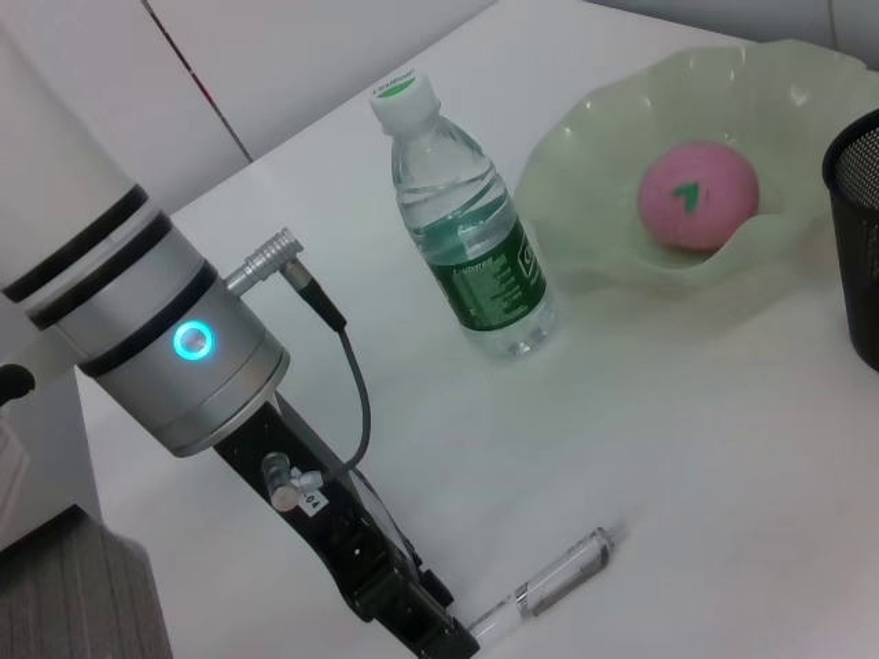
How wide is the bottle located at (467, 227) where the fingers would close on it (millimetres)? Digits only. 59
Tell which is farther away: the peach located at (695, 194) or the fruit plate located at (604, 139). fruit plate
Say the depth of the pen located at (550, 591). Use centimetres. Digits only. 38
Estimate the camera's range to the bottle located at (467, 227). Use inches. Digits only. 18
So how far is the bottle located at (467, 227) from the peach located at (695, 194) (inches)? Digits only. 5
